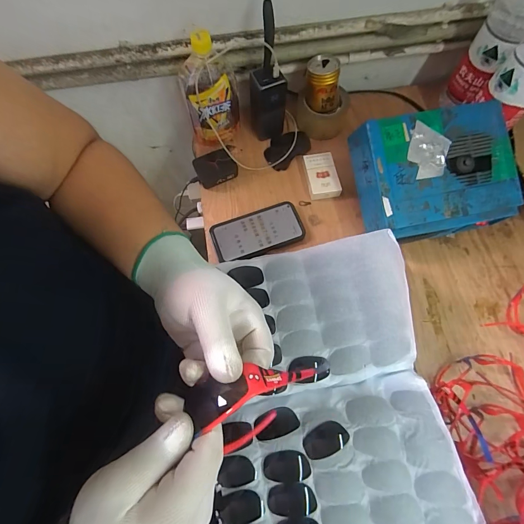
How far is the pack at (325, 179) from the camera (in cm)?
60.7
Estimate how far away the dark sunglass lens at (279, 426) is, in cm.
39.4
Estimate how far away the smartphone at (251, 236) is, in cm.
57.2
